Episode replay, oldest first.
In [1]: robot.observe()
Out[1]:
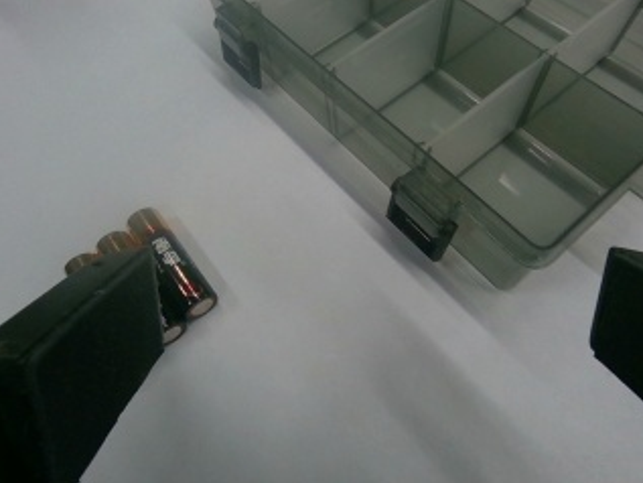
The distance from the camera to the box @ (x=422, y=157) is 14.1 cm.
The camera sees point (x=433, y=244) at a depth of 15.4 cm.
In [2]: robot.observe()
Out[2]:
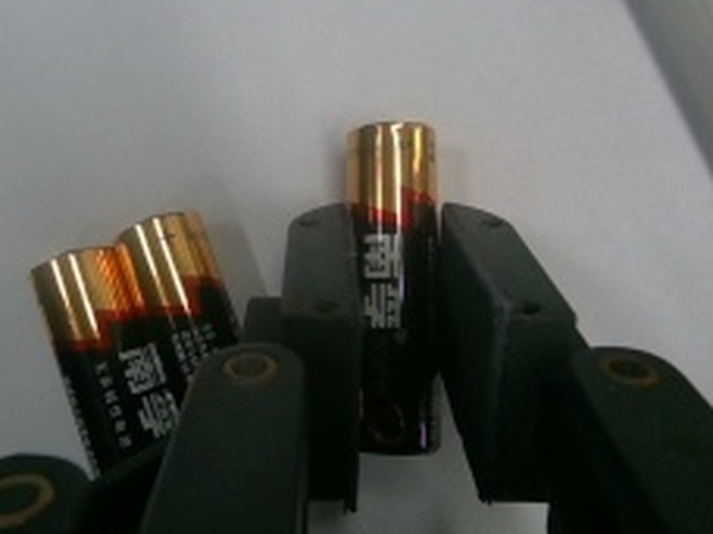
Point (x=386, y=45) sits 11.7 cm from the camera.
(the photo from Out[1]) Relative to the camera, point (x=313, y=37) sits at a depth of 21.2 cm.
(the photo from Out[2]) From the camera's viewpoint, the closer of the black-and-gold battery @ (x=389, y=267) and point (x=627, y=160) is the black-and-gold battery @ (x=389, y=267).
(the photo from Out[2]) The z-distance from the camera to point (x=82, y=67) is 11.7 cm.
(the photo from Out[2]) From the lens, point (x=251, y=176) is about 11.5 cm away.
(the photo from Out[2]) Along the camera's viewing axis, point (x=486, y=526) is 11.0 cm out.
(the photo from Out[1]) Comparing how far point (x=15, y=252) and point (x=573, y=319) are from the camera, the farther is point (x=15, y=252).
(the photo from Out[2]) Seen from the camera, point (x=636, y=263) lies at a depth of 11.3 cm.
